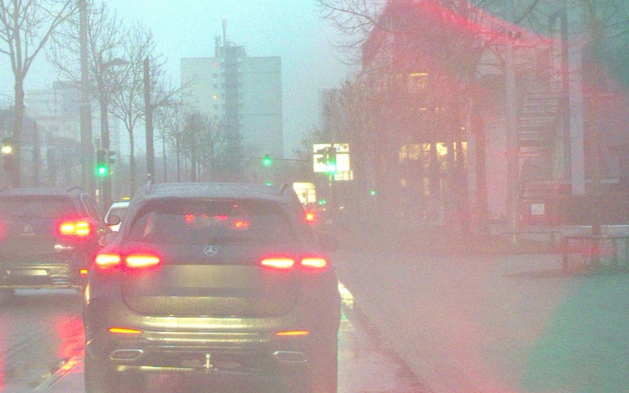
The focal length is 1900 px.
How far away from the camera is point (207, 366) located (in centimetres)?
1282

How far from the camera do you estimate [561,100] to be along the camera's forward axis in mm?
51106

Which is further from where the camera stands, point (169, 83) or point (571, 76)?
point (571, 76)

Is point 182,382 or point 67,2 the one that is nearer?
point 182,382

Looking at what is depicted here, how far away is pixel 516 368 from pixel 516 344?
2.24 m

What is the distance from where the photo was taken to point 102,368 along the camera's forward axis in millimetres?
12901

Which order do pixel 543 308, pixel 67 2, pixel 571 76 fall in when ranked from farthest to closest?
pixel 571 76 → pixel 67 2 → pixel 543 308

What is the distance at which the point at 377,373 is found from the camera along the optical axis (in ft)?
42.2

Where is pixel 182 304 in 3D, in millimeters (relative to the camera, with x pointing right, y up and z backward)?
(-899, -735, -12885)

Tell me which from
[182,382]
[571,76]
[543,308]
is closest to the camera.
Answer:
[182,382]

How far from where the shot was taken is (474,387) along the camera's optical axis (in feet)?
48.5

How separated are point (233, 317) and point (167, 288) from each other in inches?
19.2

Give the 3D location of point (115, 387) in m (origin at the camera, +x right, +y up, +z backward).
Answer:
(-1.35, -1.29, -12.81)

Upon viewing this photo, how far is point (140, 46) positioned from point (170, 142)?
681mm

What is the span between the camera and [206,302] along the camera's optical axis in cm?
1287

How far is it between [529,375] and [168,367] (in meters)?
3.99

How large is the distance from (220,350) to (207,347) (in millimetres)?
94

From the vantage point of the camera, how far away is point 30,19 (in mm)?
45487

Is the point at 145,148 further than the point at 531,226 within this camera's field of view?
No

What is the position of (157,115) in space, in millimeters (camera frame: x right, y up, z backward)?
(-1073, 549, -12990)

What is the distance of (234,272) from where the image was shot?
12922mm

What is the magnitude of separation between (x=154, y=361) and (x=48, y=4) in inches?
1322

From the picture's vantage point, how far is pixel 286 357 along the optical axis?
12907 millimetres
